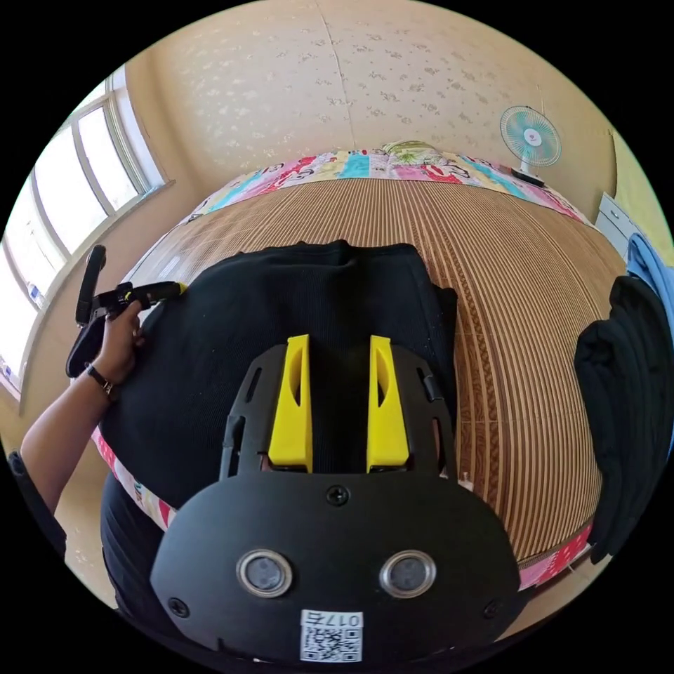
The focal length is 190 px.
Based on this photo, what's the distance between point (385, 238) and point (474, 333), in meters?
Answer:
0.234 m
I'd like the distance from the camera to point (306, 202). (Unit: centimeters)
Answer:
49.4 cm
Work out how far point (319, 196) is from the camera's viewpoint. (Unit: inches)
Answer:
19.9 in
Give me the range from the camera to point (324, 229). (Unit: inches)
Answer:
14.8 in
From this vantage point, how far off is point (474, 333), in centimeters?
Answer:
19.8 cm
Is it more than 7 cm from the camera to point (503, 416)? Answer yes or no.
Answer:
yes
